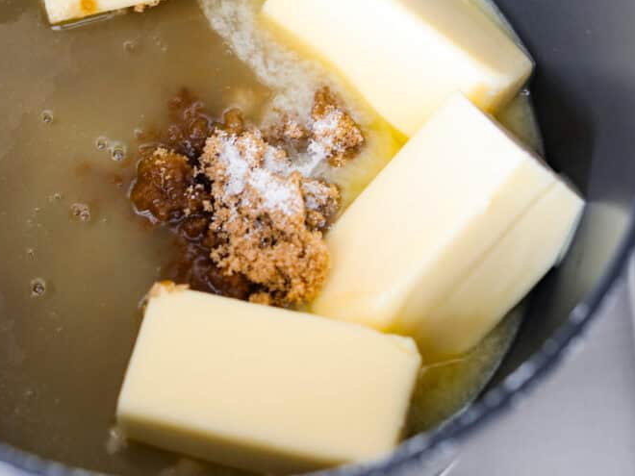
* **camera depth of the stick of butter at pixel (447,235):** 37.6 centimeters
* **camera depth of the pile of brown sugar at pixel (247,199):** 39.3 centimeters
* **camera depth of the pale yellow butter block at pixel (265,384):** 36.1 centimeters
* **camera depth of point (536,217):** 37.8 centimeters
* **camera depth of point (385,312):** 37.8 centimeters
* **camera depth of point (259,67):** 42.0 centimeters
